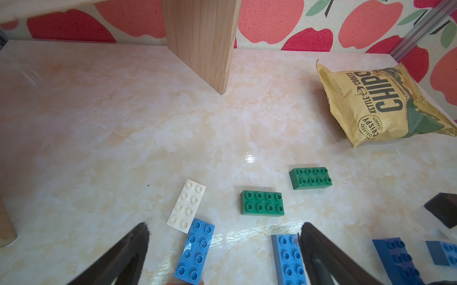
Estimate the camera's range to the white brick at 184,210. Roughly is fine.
around 23 cm
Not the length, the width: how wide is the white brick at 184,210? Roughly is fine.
around 3 cm
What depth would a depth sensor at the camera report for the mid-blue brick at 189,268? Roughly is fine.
around 19 cm
